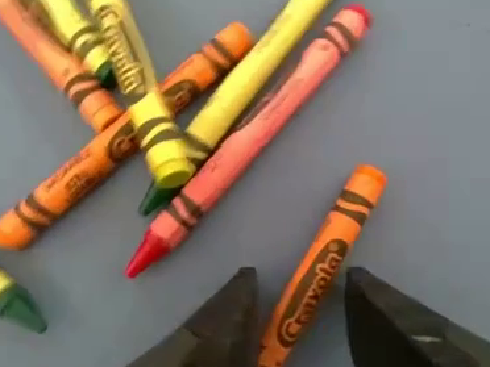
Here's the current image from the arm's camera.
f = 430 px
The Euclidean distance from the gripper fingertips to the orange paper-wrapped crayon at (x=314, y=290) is 0.006 meters.
